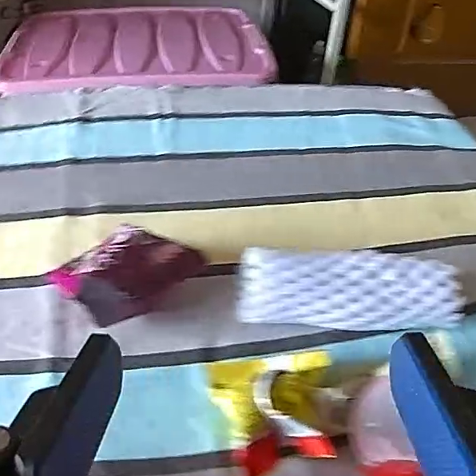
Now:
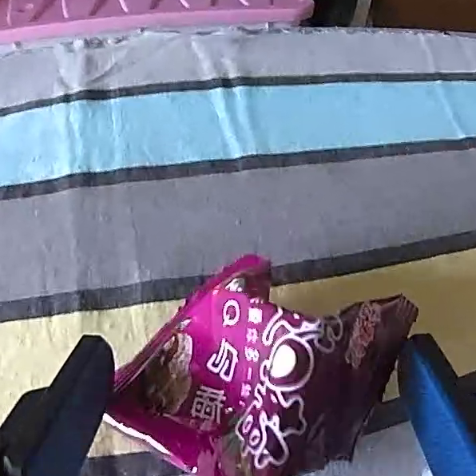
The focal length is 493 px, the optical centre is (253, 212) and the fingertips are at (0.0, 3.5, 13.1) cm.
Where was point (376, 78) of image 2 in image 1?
[257, 114]
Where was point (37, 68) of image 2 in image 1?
[51, 103]
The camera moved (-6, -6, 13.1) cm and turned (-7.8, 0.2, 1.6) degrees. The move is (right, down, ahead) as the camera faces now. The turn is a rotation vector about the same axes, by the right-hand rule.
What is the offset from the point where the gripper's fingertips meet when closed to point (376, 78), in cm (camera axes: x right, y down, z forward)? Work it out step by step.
Match in image 1: (257, 114)
Lens distortion: small
Without the rotation = (257, 114) rotated by (7.8, -0.2, -1.6) degrees = (252, 42)
Disparity in x = 252 - 376 = -124 px
Pixels from centre = 252 - 253 = -1 px
Depth = (focal length * move right - pixels from centre * move ahead) / disparity = (493 * (-6) - (-1) * 13.1) / (-124) = (-2958 - (-13.1)) / (-124) = -2944.9 / (-124) = 23.7 cm
Right of the camera ≈ 6.3 cm
Down from the camera ≈ -6.8 cm
From the fingertips = (right, down, depth) - fingertips = (6.3, -6.8, 23.7) - (0.0, 3.5, 13.1) = (6.3, -10.3, 10.6) cm
Is that point where the fingertips would close? no
